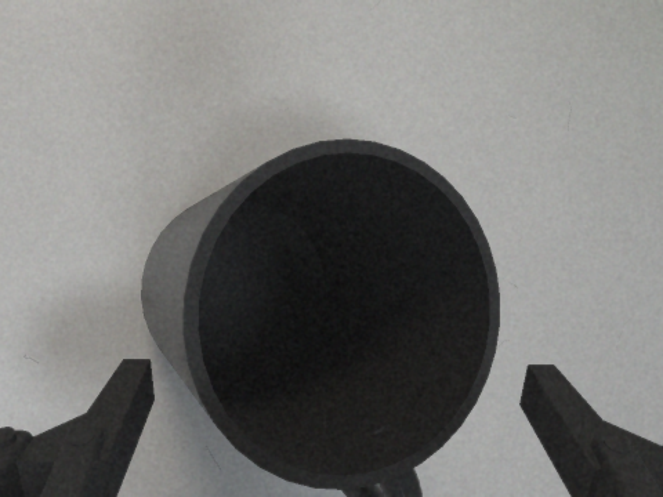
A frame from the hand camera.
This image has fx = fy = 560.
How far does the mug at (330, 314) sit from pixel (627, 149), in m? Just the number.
0.193
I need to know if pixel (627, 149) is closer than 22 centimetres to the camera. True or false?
false
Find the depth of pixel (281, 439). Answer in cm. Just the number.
13.7
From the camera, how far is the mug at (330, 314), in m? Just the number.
0.217
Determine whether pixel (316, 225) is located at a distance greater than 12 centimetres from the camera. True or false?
true
